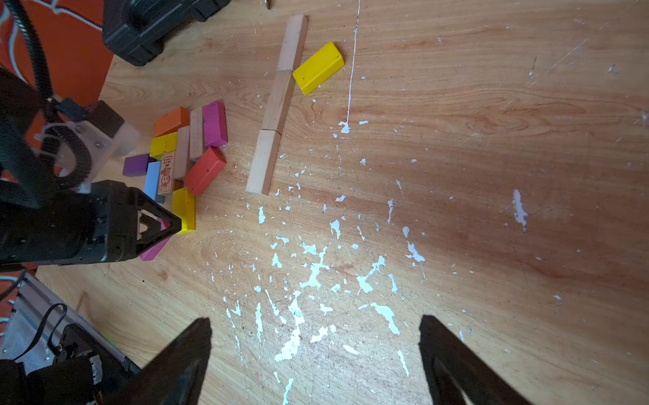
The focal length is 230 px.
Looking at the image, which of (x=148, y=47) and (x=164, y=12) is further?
(x=148, y=47)

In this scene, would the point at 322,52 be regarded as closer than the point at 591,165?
No

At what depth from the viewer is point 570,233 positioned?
189mm

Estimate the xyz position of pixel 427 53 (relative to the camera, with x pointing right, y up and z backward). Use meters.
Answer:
(0.110, 0.150, -0.251)

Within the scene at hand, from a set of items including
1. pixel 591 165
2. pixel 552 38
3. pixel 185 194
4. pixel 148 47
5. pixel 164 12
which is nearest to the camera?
pixel 591 165

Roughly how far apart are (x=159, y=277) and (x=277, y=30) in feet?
1.235

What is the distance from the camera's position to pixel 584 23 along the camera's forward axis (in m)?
0.209

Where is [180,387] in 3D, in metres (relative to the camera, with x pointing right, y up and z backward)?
(-0.049, -0.058, -0.078)

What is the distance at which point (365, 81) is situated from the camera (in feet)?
0.887

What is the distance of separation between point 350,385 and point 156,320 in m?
0.271

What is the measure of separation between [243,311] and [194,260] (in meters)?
0.101

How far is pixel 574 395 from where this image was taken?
173mm

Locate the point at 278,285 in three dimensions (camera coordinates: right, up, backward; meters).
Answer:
(-0.053, -0.087, -0.263)

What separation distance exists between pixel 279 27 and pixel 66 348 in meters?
0.559

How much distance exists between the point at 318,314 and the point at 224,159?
0.228 m

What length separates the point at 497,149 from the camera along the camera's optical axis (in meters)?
0.215

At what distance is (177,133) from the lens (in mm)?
347

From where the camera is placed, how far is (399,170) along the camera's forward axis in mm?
240

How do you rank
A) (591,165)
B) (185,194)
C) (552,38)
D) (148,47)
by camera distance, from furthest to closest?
(148,47) → (185,194) → (552,38) → (591,165)

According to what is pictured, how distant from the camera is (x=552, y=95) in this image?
208 mm

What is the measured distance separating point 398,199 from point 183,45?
45.5 cm

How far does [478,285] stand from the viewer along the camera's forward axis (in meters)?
0.202

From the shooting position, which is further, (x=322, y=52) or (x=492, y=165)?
(x=322, y=52)
